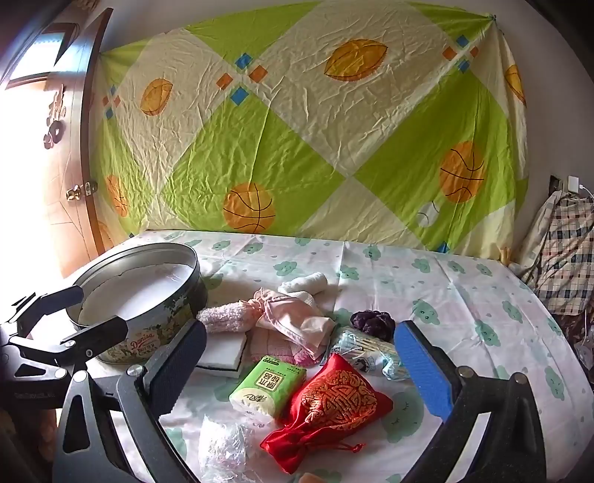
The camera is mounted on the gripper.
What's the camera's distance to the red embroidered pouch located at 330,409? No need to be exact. 16 cm.
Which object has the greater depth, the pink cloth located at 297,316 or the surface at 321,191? The surface at 321,191.
